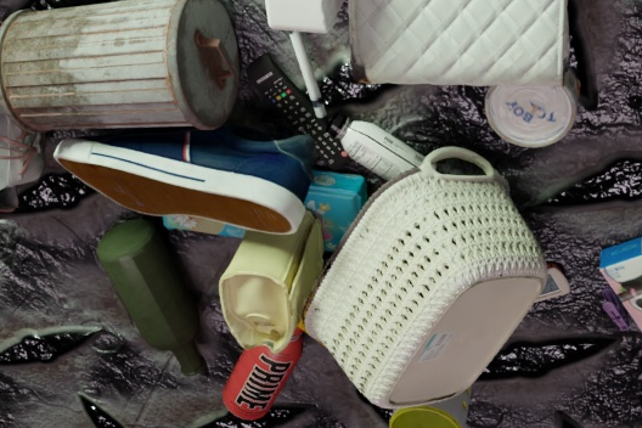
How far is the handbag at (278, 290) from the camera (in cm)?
113.9
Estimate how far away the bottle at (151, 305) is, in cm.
128.9
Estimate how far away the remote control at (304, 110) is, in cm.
112.0
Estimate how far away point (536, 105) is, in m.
1.016
